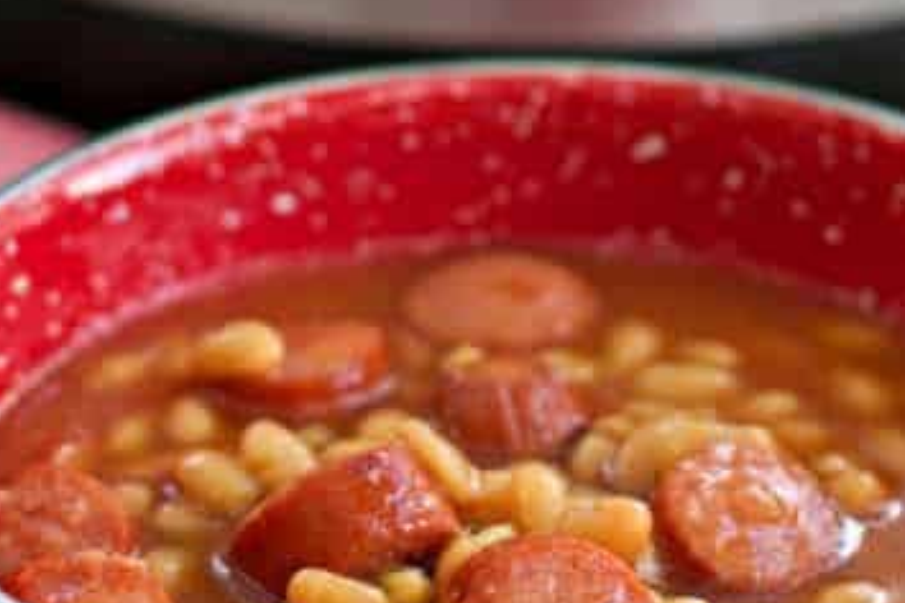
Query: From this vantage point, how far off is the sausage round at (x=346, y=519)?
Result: about 27.6 inches
